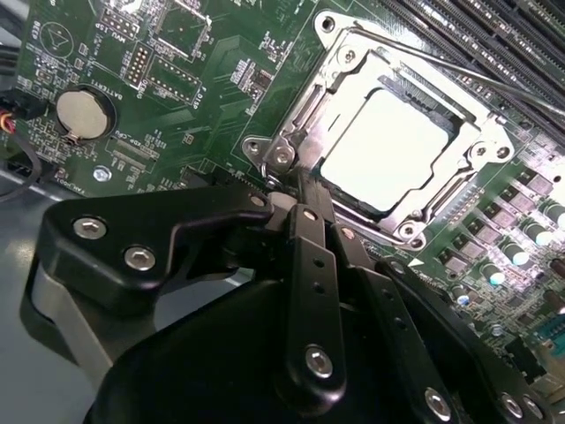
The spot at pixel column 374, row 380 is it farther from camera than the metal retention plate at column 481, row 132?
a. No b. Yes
a
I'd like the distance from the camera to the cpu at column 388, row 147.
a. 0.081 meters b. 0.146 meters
b
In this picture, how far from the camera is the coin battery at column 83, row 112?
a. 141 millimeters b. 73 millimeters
a
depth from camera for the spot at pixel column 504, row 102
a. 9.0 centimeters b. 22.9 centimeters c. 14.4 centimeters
c
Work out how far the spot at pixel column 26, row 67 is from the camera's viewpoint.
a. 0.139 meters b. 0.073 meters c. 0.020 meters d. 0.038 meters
a
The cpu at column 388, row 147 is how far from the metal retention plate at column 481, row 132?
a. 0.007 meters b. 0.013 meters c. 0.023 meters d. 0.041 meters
d
